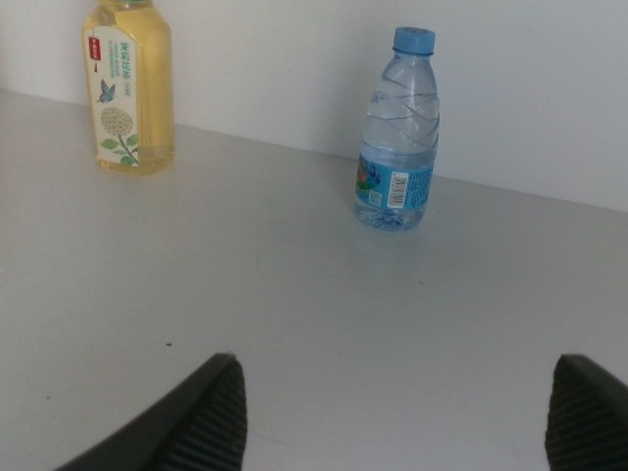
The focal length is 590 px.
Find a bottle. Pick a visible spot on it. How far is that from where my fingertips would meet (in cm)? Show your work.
Where the fingertips would meet: at (398, 398), depth ~ 11.9 cm
Bottle: at (398, 155), depth ~ 48.7 cm
Ahead = object depth - fingertip depth = 48.7 - 11.9 = 36.8 cm
Right of the fingertips ~ 2.3 cm
Down from the fingertips ~ -10.1 cm
Total distance = sqrt(ahead**2 + right**2 + down**2) = sqrt(36.8**2 + 2.3**2 + (-10.1)**2) = 38.2 cm
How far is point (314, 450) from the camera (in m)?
0.301
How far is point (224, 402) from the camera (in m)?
0.103
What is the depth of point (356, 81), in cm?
61.6
